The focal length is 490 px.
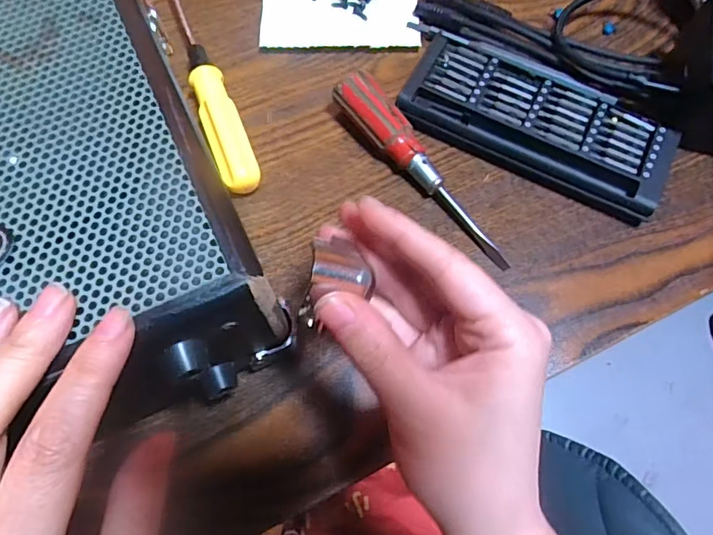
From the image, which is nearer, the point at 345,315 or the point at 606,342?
the point at 345,315

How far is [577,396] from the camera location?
997 millimetres

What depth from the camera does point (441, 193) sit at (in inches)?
10.82

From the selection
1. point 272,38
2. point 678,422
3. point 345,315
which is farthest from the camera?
point 678,422

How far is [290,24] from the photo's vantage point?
31.5 centimetres

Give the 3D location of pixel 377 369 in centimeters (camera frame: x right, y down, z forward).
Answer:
(0.7, 3.3, 15.9)

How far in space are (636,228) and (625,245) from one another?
0.013m

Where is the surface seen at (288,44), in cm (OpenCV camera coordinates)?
(-4.3, -14.1, 30.9)

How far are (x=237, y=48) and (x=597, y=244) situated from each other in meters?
0.249

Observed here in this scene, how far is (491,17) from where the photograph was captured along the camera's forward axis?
31.8 centimetres

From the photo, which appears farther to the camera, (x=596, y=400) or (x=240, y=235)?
(x=596, y=400)

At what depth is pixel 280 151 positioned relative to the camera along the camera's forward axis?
0.290 meters

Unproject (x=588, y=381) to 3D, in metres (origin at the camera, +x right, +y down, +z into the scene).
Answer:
(0.473, 0.232, 0.996)

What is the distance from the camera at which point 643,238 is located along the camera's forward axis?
27.5 centimetres

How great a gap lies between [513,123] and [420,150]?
59 mm

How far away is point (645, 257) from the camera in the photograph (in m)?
0.271

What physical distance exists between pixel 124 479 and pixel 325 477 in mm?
104

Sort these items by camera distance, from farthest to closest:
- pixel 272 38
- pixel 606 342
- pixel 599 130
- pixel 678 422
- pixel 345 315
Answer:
pixel 678 422, pixel 272 38, pixel 599 130, pixel 606 342, pixel 345 315

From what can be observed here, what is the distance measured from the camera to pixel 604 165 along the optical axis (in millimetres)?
275

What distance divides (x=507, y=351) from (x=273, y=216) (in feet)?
0.516

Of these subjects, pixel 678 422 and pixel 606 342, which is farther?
pixel 678 422

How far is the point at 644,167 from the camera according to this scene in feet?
0.898

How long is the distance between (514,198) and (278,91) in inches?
6.19
